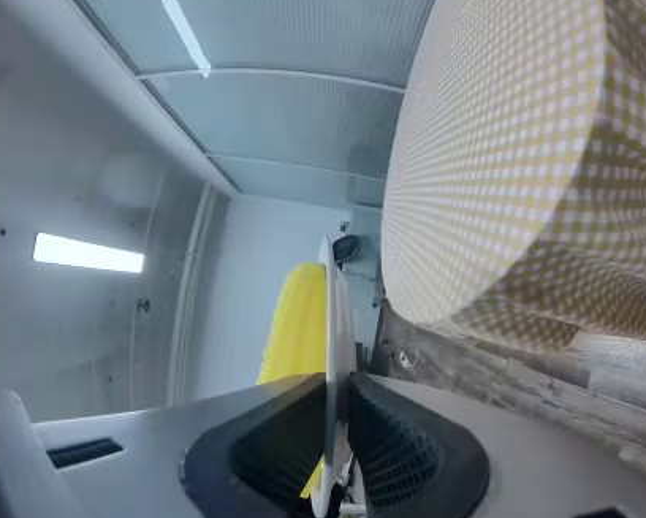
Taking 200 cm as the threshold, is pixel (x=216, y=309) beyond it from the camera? yes
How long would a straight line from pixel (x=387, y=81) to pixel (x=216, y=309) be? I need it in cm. 325.1 cm
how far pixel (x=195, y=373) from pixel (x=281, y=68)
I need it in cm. 374.7 cm
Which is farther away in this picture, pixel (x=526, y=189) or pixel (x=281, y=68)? pixel (x=281, y=68)
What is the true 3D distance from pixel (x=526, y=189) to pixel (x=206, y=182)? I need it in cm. 333.5 cm
